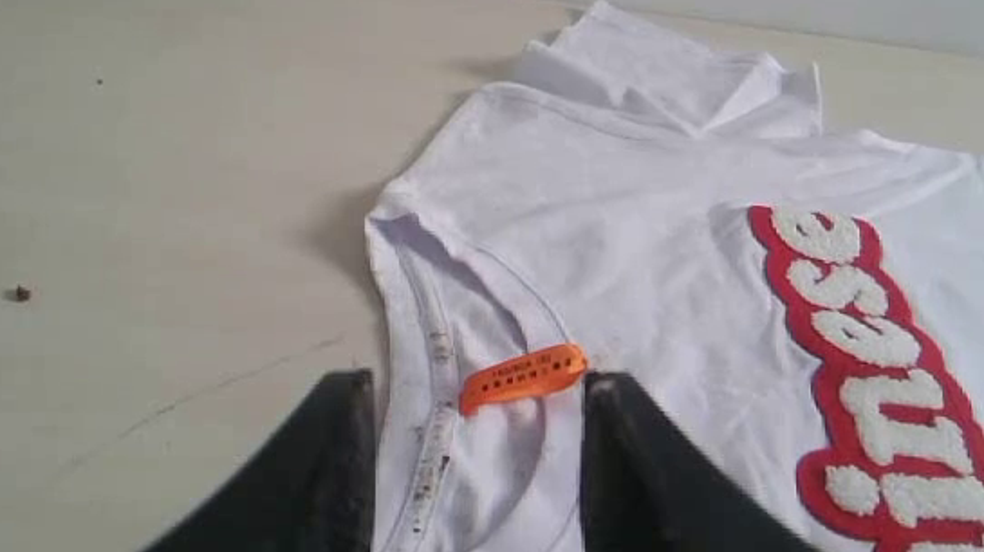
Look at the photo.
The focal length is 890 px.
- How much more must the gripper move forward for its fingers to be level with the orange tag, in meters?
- 0.190 m.
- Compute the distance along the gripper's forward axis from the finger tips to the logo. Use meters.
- 0.216 m.
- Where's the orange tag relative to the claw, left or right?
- Right.
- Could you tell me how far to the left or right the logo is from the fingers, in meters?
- 0.175 m to the right.
